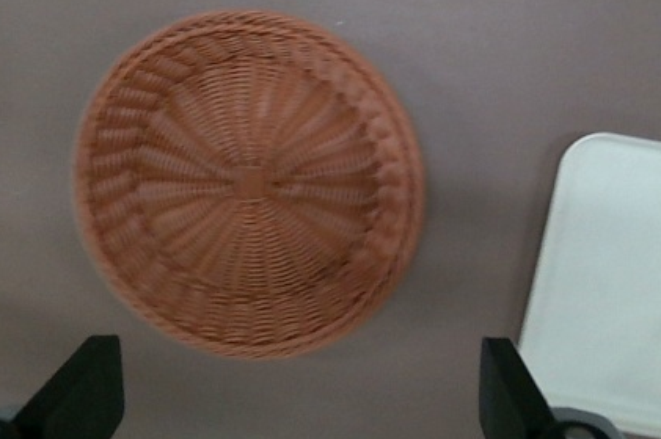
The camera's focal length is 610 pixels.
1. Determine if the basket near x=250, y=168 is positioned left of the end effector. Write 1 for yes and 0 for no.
1
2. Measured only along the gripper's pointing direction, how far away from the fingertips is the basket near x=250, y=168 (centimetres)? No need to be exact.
about 37 cm
